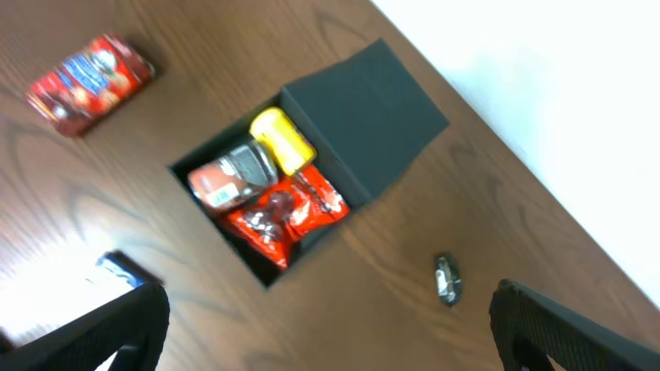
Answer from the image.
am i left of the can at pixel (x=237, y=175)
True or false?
False.
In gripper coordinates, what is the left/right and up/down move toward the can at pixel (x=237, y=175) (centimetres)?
Left 11.6 cm, down 9.7 cm.
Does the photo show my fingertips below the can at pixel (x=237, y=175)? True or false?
True.
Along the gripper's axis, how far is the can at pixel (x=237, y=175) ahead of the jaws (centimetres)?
32.0 cm.
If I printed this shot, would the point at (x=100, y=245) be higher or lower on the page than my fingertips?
Higher.
